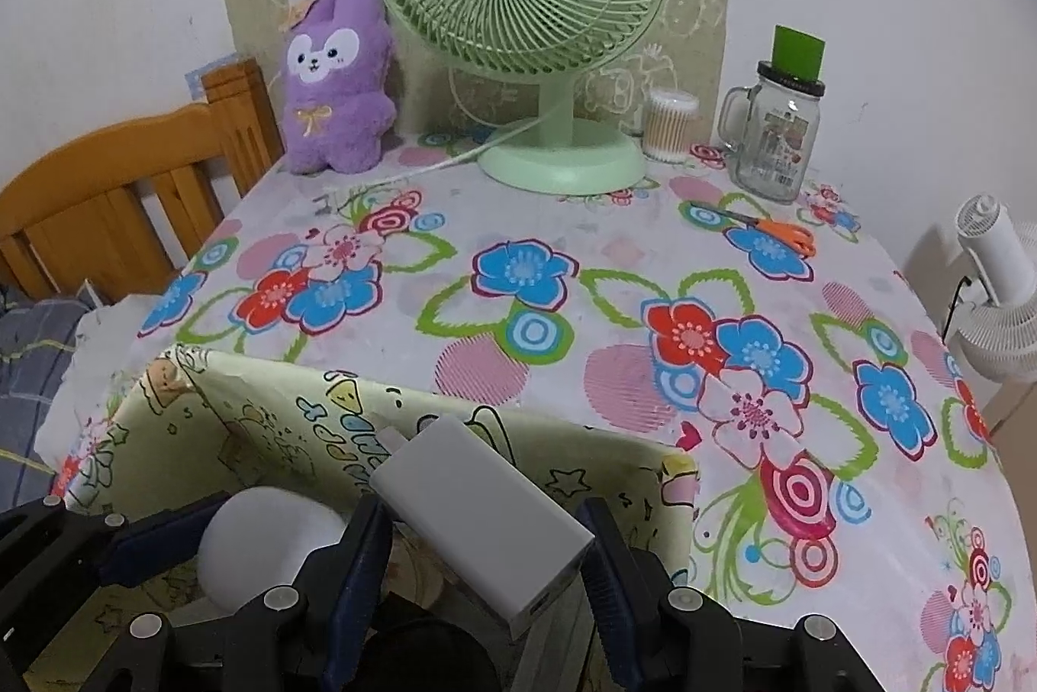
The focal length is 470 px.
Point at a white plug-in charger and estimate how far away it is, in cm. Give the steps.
Location: (478, 516)
Opposite edges: (432, 553), (514, 467)
Apparent size = sqrt((514 - 432)^2 + (553 - 467)^2) = 119 px
Physical size ≈ 2.5 cm
Distance from the camera = focal length * physical size / apparent size = 470 * 2.5 / 119 = 9.9 cm
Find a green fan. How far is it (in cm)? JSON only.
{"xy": [532, 20], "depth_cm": 25.0}
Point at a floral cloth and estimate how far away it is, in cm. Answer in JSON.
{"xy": [563, 324], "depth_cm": 29.0}
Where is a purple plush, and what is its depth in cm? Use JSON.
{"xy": [333, 80], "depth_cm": 38.5}
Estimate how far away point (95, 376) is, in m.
0.38
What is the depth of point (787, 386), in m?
0.25
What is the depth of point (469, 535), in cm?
9.1
